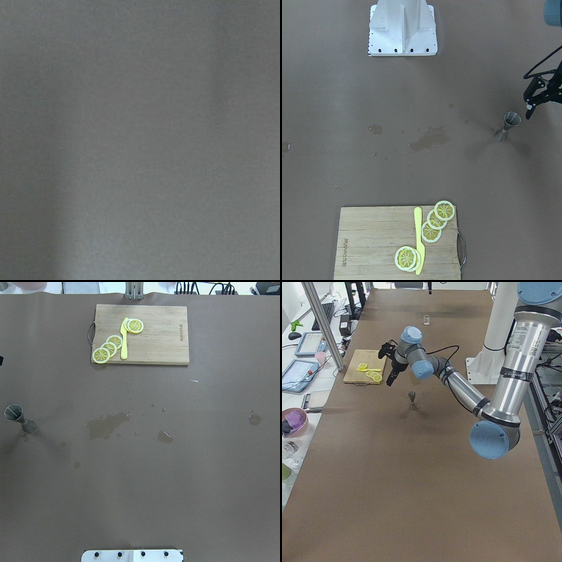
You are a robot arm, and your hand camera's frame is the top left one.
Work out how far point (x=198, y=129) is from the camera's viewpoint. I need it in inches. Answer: 11.1
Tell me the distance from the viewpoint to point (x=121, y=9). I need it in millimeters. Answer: 276
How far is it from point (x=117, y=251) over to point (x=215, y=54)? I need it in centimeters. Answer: 12.7
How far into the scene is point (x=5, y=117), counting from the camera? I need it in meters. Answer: 0.276
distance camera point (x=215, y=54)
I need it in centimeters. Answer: 28.0
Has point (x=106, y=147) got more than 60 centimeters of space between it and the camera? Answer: No
